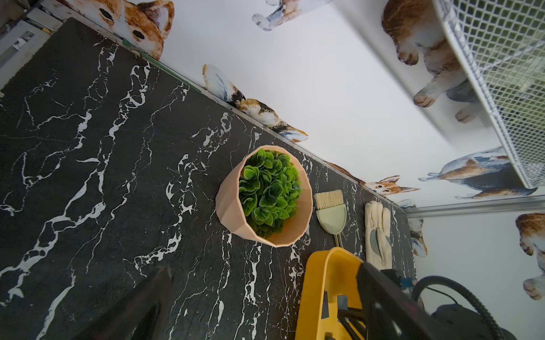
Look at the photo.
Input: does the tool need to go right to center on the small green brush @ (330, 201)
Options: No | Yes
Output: Yes
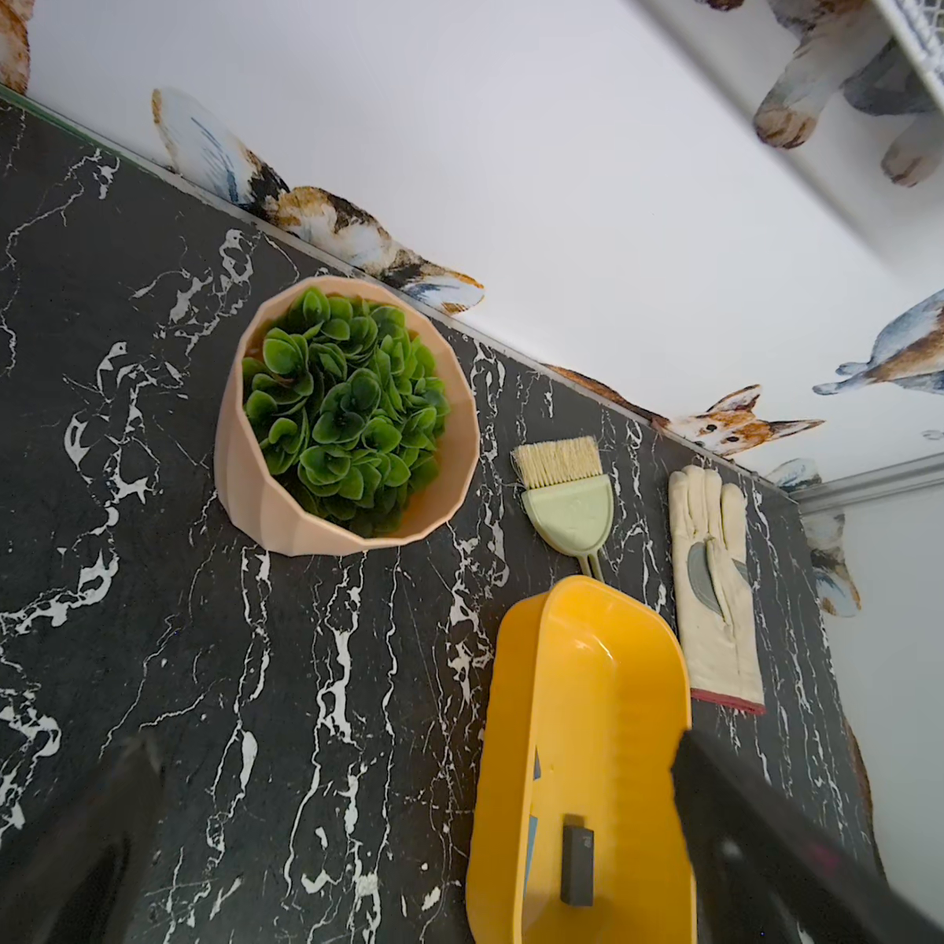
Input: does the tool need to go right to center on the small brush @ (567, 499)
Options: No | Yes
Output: Yes
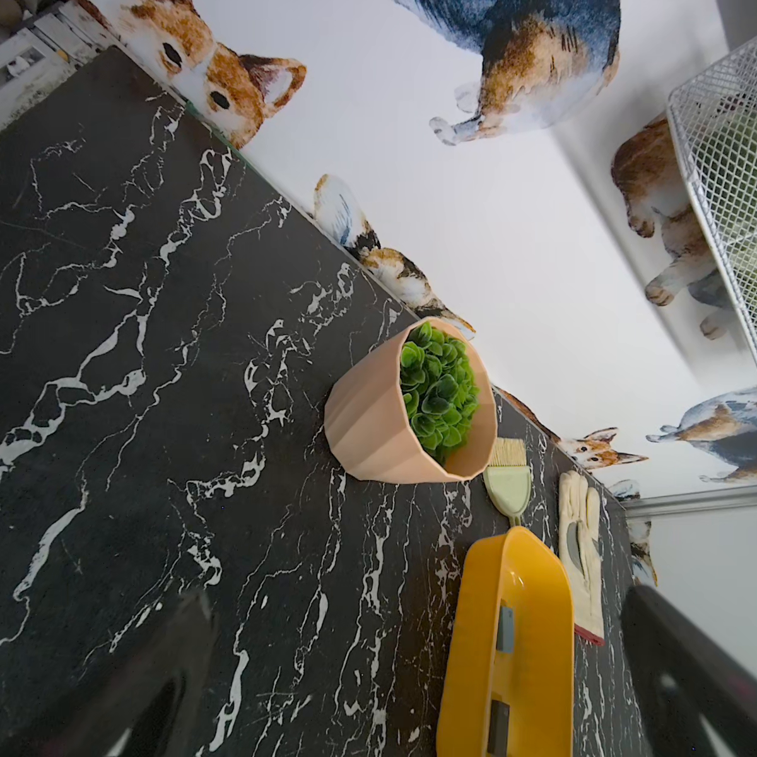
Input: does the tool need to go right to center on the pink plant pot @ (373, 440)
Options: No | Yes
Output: No
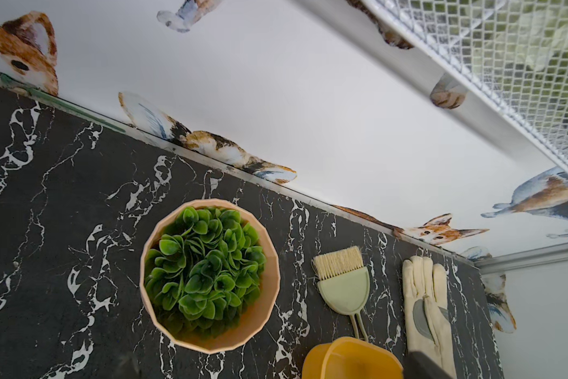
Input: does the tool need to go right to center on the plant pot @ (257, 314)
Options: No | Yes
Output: No
